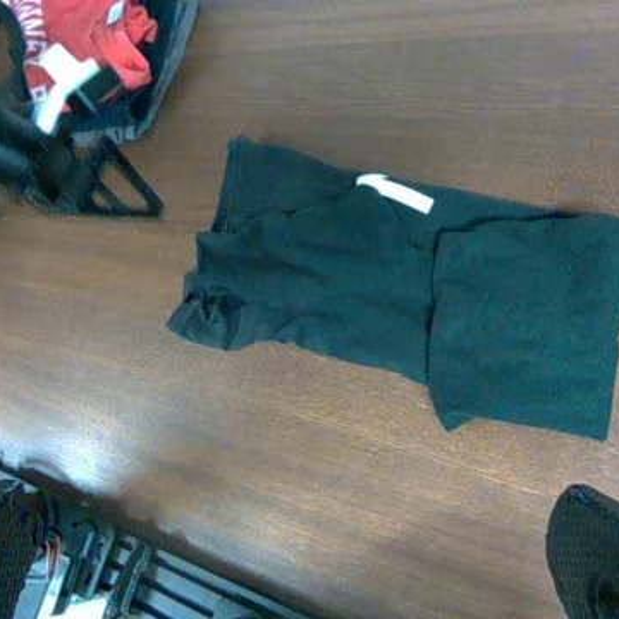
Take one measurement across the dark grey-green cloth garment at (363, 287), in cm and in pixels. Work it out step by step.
Physical size ≈ 37.5 cm
Edge pixels: (198, 252), (617, 341)
Size in pixels = √((617 − 198)² + (341 − 252)²) = 428 px
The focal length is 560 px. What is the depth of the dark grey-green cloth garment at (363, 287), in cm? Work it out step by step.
Depth = focal length × physical size / size in pixels = 560 × 37.5 / 428 = 49.1 cm
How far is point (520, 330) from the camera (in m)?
0.44
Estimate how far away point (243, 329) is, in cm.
56.1
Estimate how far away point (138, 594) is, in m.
0.50
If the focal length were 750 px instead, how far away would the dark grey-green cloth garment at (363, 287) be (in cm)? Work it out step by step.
Depth = focal length × physical size / size in pixels = 750 × 37.5 / 428 = 65.7 cm
